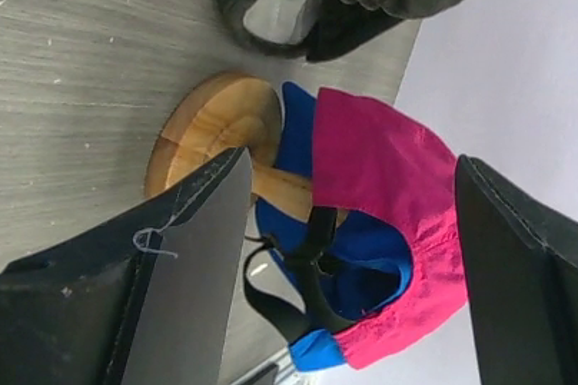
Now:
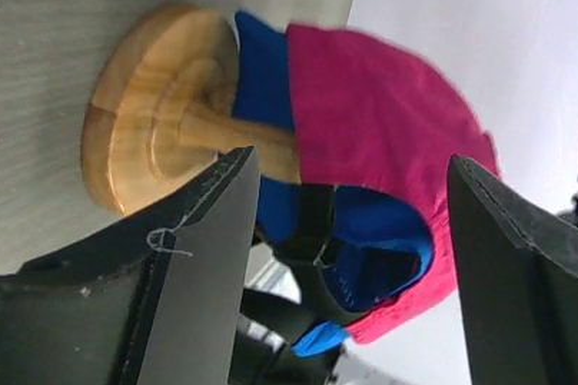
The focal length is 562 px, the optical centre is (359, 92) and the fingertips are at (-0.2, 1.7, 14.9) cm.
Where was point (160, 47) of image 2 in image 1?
[219, 99]
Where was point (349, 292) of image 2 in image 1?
[341, 303]
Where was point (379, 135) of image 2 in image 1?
[377, 172]
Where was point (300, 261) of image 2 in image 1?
[299, 260]
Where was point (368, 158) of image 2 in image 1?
[366, 189]
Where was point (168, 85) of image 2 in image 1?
[221, 130]
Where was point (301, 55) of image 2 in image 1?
[323, 108]
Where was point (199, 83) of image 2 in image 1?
[246, 135]
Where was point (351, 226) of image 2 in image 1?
[348, 249]
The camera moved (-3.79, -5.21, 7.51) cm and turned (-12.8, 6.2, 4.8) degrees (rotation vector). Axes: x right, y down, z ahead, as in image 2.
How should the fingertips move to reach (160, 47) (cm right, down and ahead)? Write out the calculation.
Same point in image 1: (219, 99)
Lens distortion: small
With the camera's turn undone = (219, 99) rotated by (12.8, -6.2, -4.8) degrees = (144, -15)
Disparity in y = -15 - 47 = -62 px
Pixels from centre = -15 - 92 = -107 px
Depth = (focal length * move down - pixels from centre * move ahead) / disparity = (562 * (-5.21) - (-107) * 7.51) / (-62) = (-2928.02 - (-803.57)) / (-62) = -2124.45 / (-62) = 34.3 cm
Right of the camera = (x - centre x) * depth / focal length = (160 - 359) * 34.3 / 562 = -12.1 cm
Down from the camera = (y - centre y) * depth / focal length = (47 - 92) * 34.3 / 562 = -2.7 cm
From the fingertips = (right, down, depth) - fingertips = (-12.1, -2.7, 34.3) - (-0.2, 1.7, 14.9) = (-11.9, -4.4, 19.4) cm
Between the fingers? no
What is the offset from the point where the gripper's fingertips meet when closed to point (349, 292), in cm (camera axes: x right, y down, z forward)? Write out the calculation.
Same point in image 1: (341, 303)
Lens distortion: small
With the camera's turn undone = (341, 303) rotated by (12.8, -6.2, -4.8) degrees = (294, 173)
Disparity in y = 173 - 292 = -119 px
Pixels from centre = 173 - 92 = 81 px
Depth = (focal length * move down - pixels from centre * move ahead) / disparity = (562 * (-5.21) - 81 * 7.51) / (-119) = (-2928.02 - 608.31) / (-119) = -3536.33 / (-119) = 29.7 cm
Right of the camera = (x - centre x) * depth / focal length = (349 - 359) * 29.7 / 562 = -0.5 cm
Down from the camera = (y - centre y) * depth / focal length = (292 - 92) * 29.7 / 562 = 10.6 cm
From the fingertips = (right, down, depth) - fingertips = (-0.5, 10.6, 29.7) - (-0.2, 1.7, 14.9) = (-0.3, 8.9, 14.8) cm
Between the fingers? no
